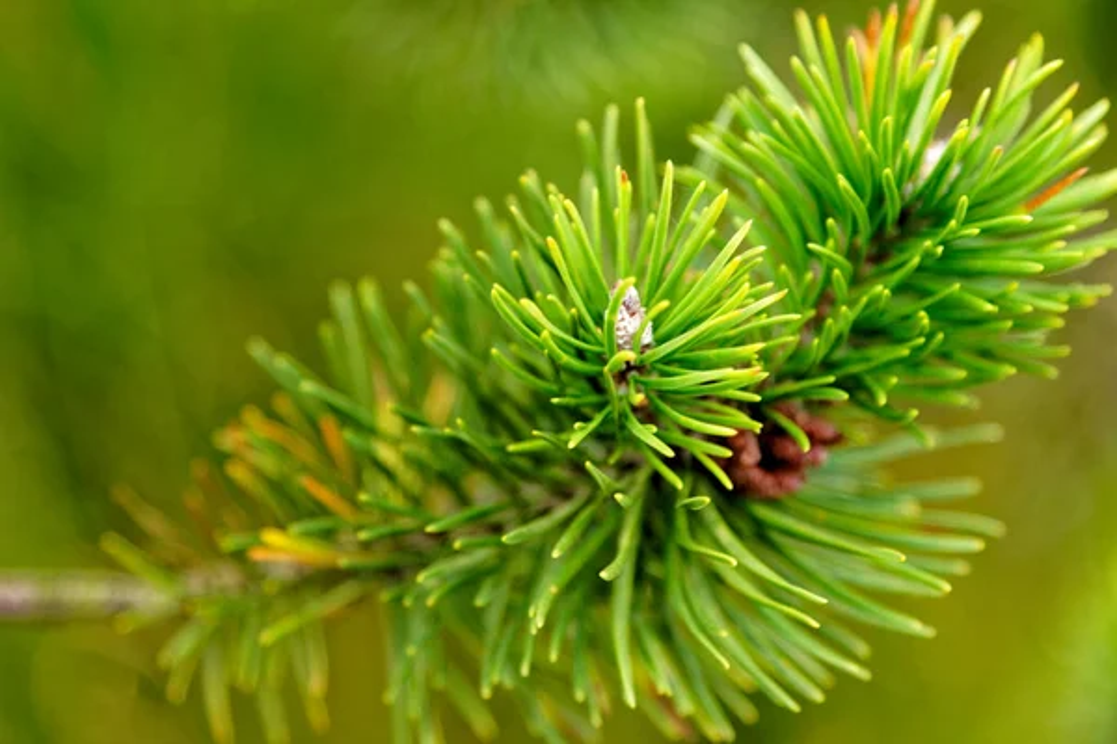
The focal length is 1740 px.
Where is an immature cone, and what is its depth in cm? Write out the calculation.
Location: (779, 456)
Edge pixels: (732, 480), (833, 425)
Size in pixels = √((833 - 732)² + (480 - 425)²) = 115 px
Actual size ≈ 1.7 cm
Distance = focal length × actual size / size in pixels = 1740 × 1.7 / 115 = 25.7 cm
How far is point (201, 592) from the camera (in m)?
0.318
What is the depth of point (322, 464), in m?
0.307
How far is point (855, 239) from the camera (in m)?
0.255
